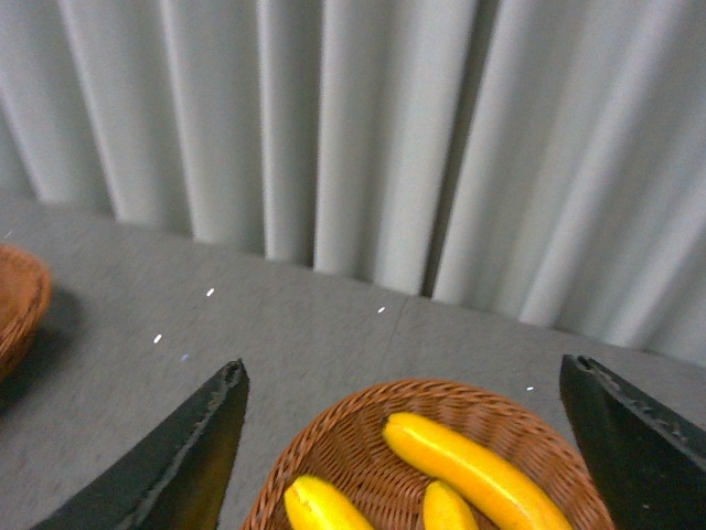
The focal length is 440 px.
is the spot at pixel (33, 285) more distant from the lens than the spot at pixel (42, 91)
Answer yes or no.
No
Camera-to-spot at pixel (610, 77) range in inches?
16.6 inches
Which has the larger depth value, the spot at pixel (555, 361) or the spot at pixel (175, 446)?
The spot at pixel (555, 361)
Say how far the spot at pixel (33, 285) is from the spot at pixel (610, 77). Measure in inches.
24.7 inches
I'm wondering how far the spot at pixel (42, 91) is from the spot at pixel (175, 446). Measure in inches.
28.6 inches
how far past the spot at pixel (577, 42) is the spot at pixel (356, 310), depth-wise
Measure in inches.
6.0 inches
